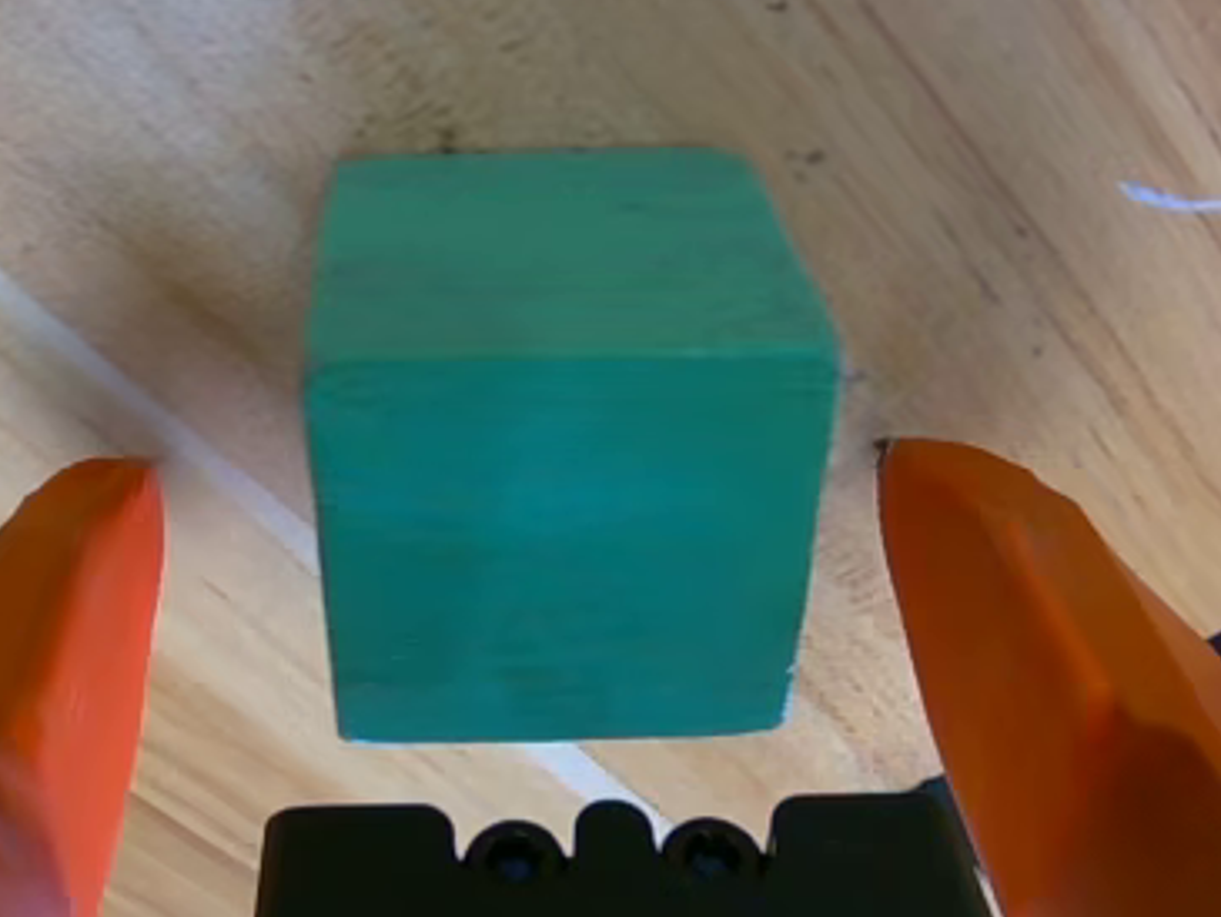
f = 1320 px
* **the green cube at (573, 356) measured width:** 4 centimetres
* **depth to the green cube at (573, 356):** 10 centimetres
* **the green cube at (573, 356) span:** 5 centimetres
